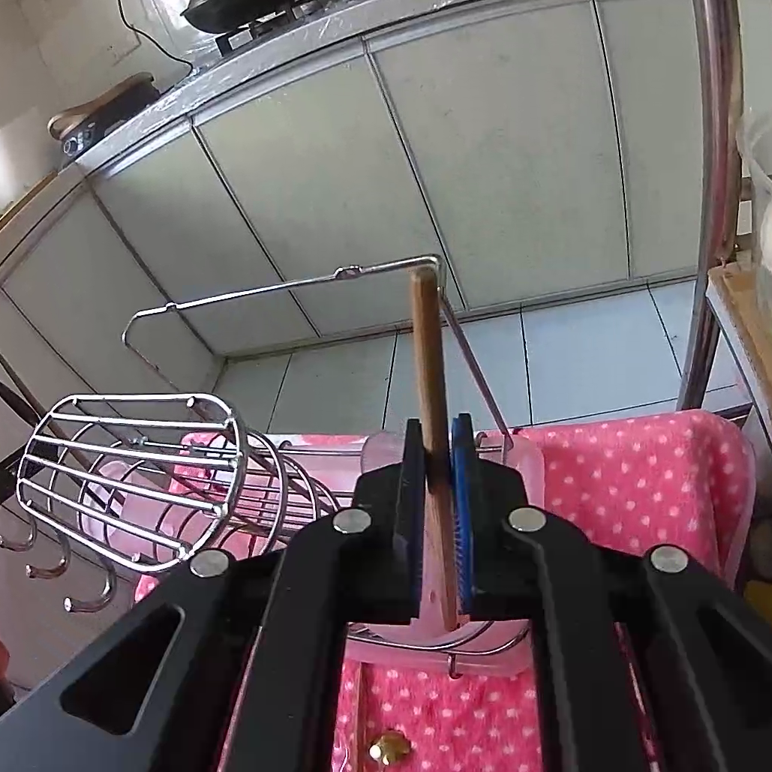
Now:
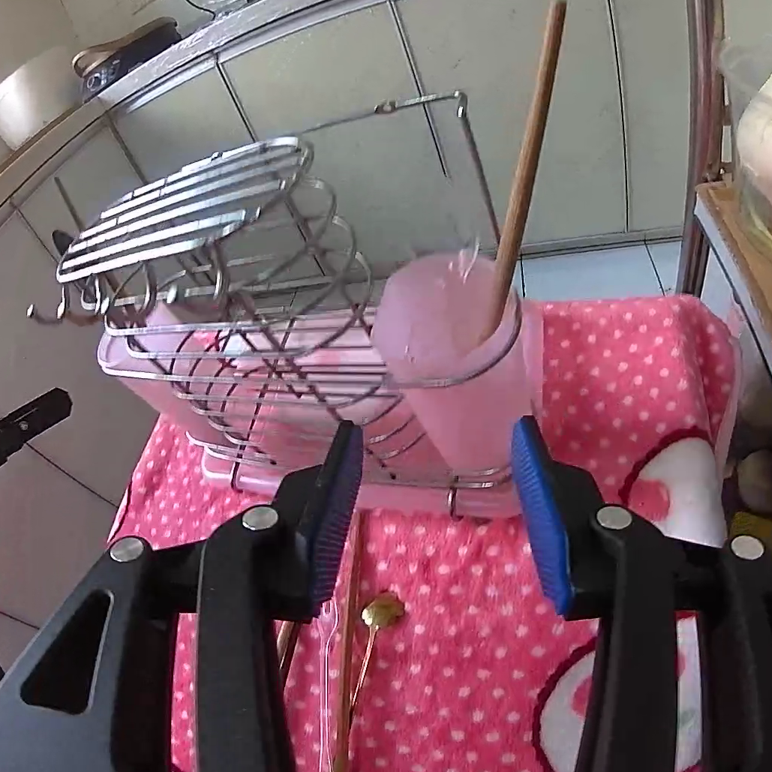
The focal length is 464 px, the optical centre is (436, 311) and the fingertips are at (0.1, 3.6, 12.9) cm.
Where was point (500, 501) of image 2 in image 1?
[499, 663]
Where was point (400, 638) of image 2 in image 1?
[408, 771]
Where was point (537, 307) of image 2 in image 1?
[537, 439]
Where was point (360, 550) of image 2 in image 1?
[364, 692]
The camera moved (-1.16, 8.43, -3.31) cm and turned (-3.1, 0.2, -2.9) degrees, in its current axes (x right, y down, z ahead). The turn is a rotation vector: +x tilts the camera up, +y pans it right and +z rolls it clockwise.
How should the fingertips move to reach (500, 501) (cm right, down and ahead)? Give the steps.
Same point in image 1: (499, 663)
Lens distortion: too large to triangulate
Depth ≈ 25.6 cm
Right of the camera ≈ 3.8 cm
Down from the camera ≈ 11.2 cm
From the fingertips = (right, down, depth) − fingertips = (3.8, 11.2, 25.6) − (0.1, 3.6, 12.9) = (3.7, 7.6, 12.7) cm
Would closing now pinch that exact spot? no
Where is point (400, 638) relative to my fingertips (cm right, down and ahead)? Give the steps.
Same point in image 1: (408, 771)
Lens distortion: too large to triangulate
Depth ≈ 23.6 cm
Right of the camera ≈ -2.2 cm
Down from the camera ≈ 20.4 cm
From the fingertips = (right, down, depth) − fingertips = (-2.2, 20.4, 23.6) − (0.1, 3.6, 12.9) = (-2.3, 16.8, 10.7) cm
Would closing now pinch that exact spot? no
